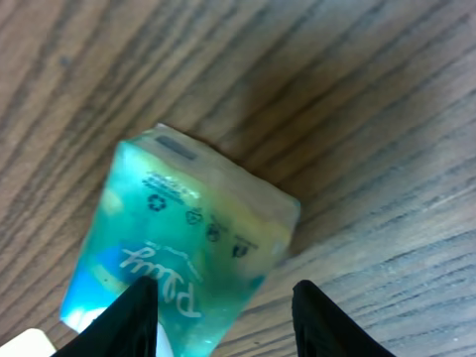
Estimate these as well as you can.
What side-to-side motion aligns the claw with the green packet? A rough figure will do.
Left: 1 cm.
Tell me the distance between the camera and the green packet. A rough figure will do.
8 cm.
